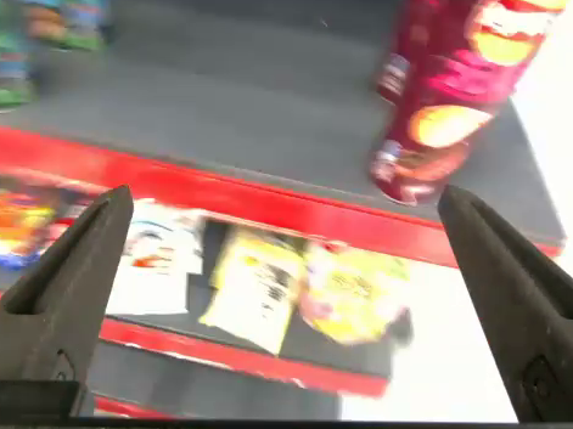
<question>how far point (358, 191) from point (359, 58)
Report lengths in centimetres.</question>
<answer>24.4 centimetres.</answer>
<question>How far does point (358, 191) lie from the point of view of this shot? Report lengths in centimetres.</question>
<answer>35.6 centimetres.</answer>
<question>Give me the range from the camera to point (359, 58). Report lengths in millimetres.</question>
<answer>521 millimetres.</answer>
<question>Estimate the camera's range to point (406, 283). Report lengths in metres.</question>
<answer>0.605 metres.</answer>
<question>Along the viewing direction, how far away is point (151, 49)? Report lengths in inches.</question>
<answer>18.3 inches.</answer>
